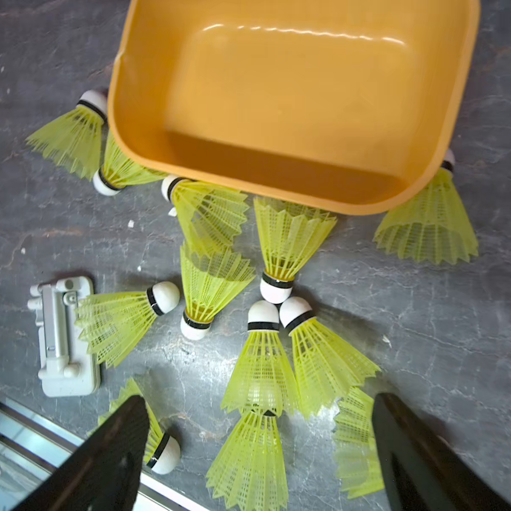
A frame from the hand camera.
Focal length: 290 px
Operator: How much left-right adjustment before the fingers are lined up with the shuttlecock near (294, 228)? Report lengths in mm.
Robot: right 24 millimetres
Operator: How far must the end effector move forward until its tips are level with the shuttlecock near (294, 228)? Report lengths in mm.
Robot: 127 millimetres
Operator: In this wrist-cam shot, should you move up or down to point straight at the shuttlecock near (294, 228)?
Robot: up
